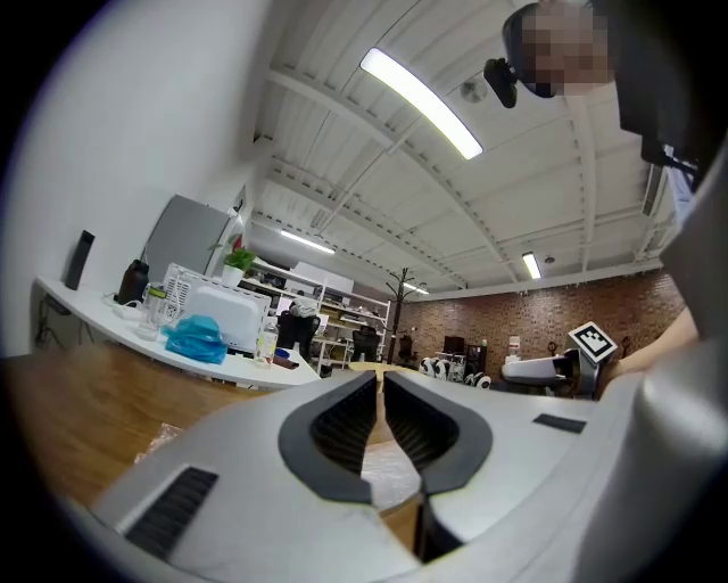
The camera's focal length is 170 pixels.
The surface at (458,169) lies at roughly 1.57 m from the camera.
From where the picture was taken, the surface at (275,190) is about 2.30 m away.
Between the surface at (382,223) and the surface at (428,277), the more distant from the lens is the surface at (428,277).
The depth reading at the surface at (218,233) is 0.82 m.
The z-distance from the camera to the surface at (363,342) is 2.58 m.
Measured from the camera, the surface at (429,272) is 4.15 m away.
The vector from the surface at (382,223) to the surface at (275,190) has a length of 1.84 m.
